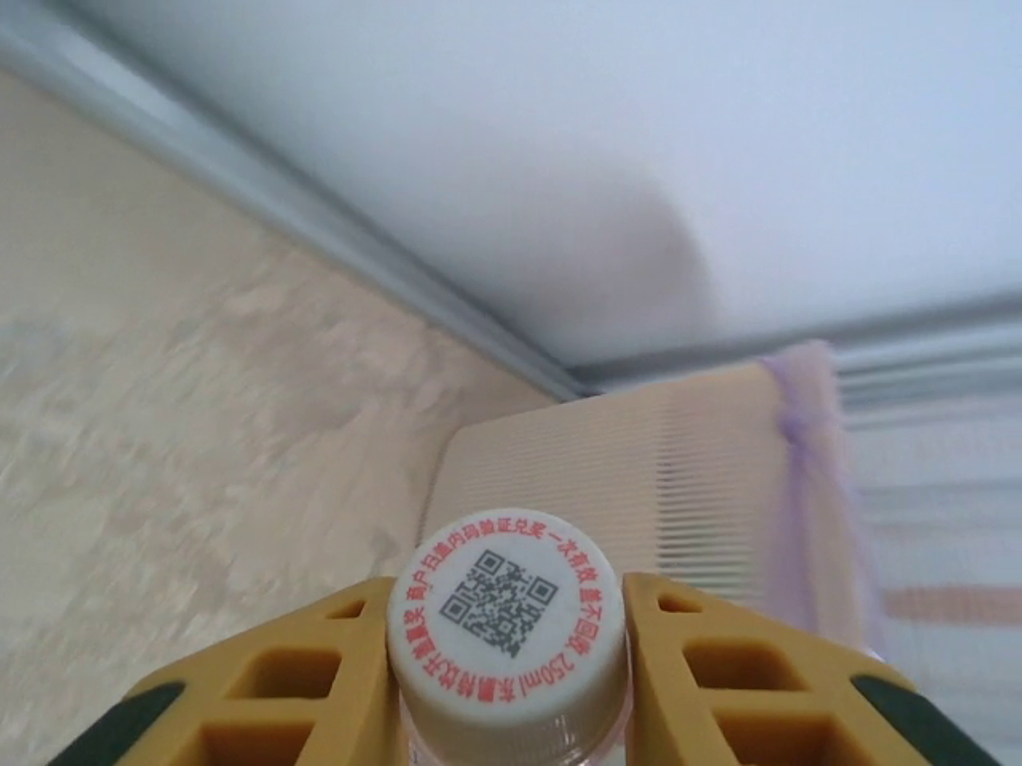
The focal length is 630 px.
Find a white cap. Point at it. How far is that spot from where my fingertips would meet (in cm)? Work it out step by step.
Where the fingertips would meet: at (509, 606), depth ≈ 9.4 cm
White cap: at (505, 613), depth ≈ 7.5 cm
Forward = object depth - fingertip depth = 7.5 - 9.4 = -1.9 cm
Right of the fingertips ≈ -0.1 cm
Down from the fingertips ≈ -0.6 cm
Distance = sqrt(forward^2 + right^2 + down^2) = sqrt((-1.9)^2 + (-0.1)^2 + (-0.6)^2) = 2.0 cm
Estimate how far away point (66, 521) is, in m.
0.280
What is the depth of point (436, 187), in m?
0.528
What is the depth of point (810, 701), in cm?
5.8
